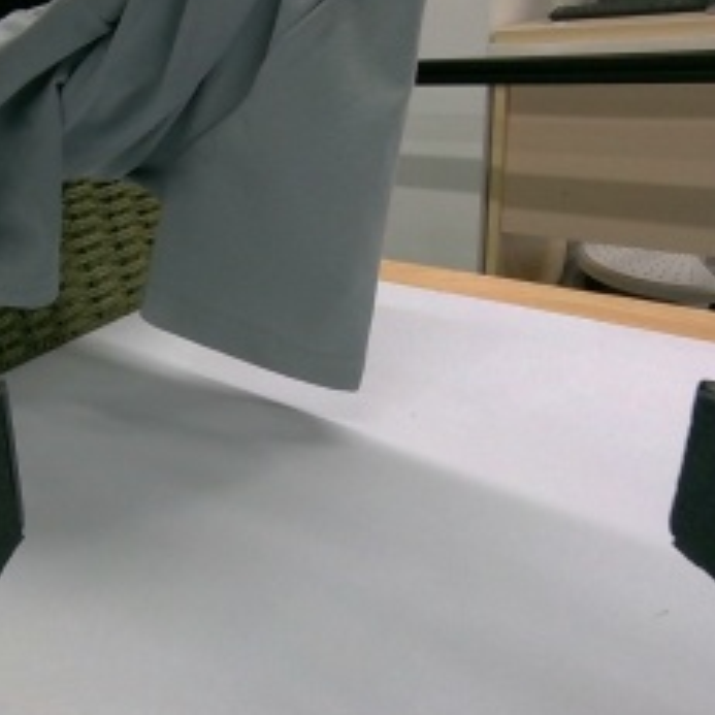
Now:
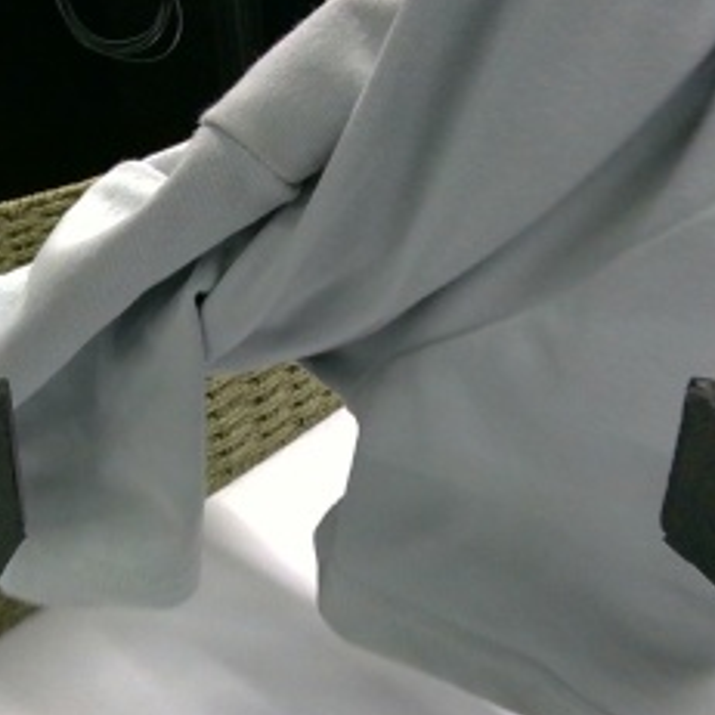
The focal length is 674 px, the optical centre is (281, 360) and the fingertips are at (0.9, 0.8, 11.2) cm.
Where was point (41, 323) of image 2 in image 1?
out of view
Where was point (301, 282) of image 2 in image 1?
[114, 86]
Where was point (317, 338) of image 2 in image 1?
[129, 130]
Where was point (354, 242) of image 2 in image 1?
[144, 63]
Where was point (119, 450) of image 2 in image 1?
[8, 195]
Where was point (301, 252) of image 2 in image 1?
[112, 64]
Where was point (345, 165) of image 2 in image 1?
[133, 12]
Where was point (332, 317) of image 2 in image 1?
[136, 115]
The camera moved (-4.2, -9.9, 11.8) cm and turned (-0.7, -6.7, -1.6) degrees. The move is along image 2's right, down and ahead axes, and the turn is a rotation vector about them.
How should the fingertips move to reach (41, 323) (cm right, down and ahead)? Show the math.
Match in image 1: out of view, so can't triangulate
Depth ≈ 15.5 cm
Right of the camera = (x - centre x) · depth / focal length = (41 - 281) · 15.5 / 674 = -5.5 cm
Down from the camera = (y - centre y) · depth / focal length = (323 - 360) · 15.5 / 674 = -0.9 cm
Offset = (right, down, depth) - fingertips = (-5.5, -0.9, 15.5) - (0.9, 0.8, 11.2) = (-6.4, -1.7, 4.3) cm
Between the fingers? no
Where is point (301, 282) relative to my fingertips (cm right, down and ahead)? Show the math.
Match in image 1: (114, 86)
Lens distortion: small
Corrected for the turn = (114, 86) rotated by (0.7, 6.7, 1.6) degrees = (203, 79)
Disparity in y = 79 - 282 = -203 px
Pixels from centre = 79 - 360 = -281 px
Depth = (focal length · move down - pixels from centre · move ahead) / disparity = (674 · (-9.9) - (-281) · 11.8) / (-203) = (-6672.6 - (-3315.8)) / (-203) = -3356.8 / (-203) = 16.5 cm
Right of the camera = (x - centre x) · depth / focal length = (301 - 281) · 16.5 / 674 = 0.5 cm
Down from the camera = (y - centre y) · depth / focal length = (282 - 360) · 16.5 / 674 = -1.9 cm
Offset = (right, down, depth) - fingertips = (0.5, -1.9, 16.5) - (0.9, 0.8, 11.2) = (-0.4, -2.7, 5.3) cm
Between the fingers? no
